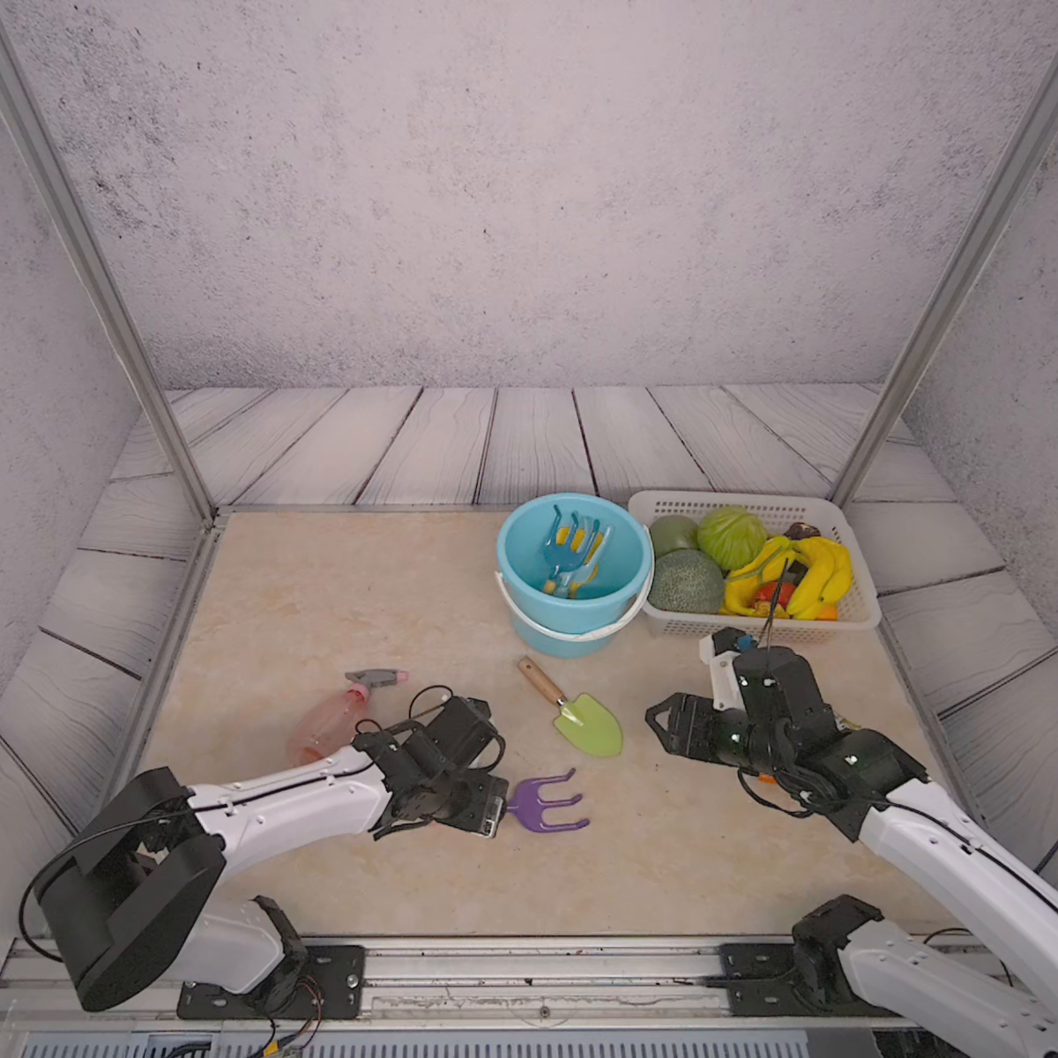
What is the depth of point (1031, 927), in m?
0.443
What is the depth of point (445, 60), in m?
0.757
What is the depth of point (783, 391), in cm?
108.9
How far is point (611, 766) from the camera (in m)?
0.914
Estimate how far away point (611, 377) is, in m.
1.064
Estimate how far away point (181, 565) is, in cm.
120.4
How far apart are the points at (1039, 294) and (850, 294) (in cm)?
21.9
